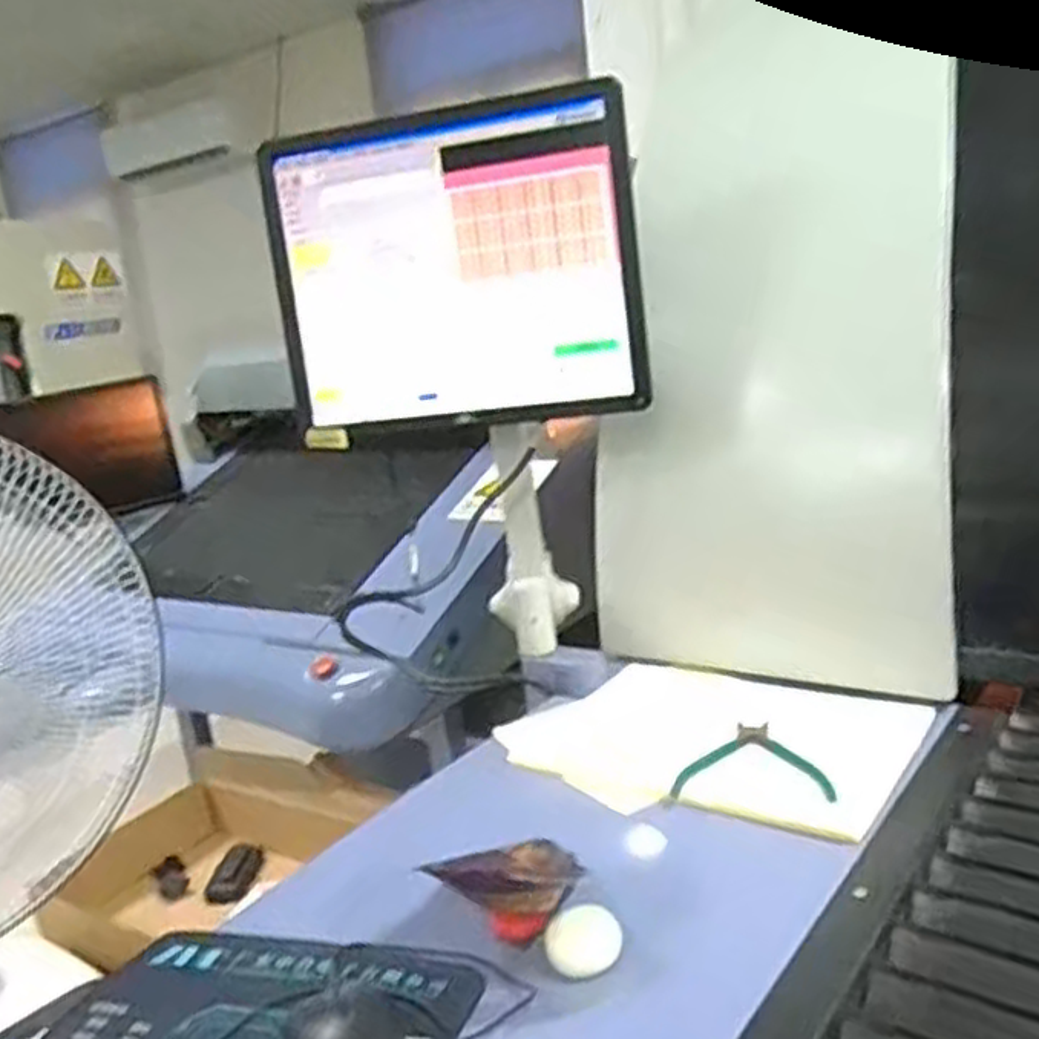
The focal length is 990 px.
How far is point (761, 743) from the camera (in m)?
0.832
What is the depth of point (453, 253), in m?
0.952
